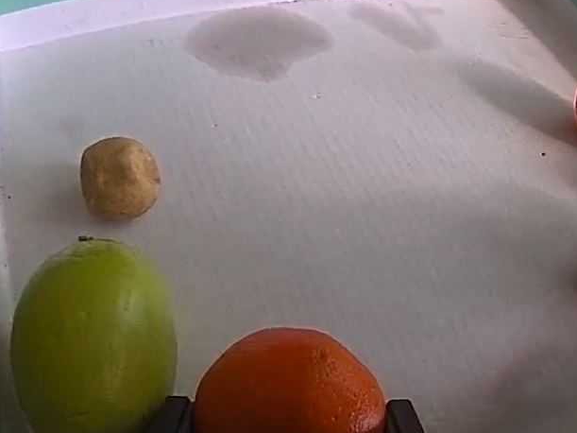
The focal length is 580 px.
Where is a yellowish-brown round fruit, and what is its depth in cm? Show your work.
Position in the image: (121, 176)
Edge pixels: (120, 137), (120, 219)
Size in pixels = 219 - 137 = 82 px
True size ≈ 2.4 cm
Distance = focal length * true size / size in pixels = 580 * 2.4 / 82 = 17.0 cm
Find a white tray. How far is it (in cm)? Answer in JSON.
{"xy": [357, 115], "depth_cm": 20.8}
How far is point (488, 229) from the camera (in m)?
0.186
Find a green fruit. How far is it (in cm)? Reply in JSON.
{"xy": [94, 334], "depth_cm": 11.4}
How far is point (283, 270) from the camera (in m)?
0.169
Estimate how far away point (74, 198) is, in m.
0.175
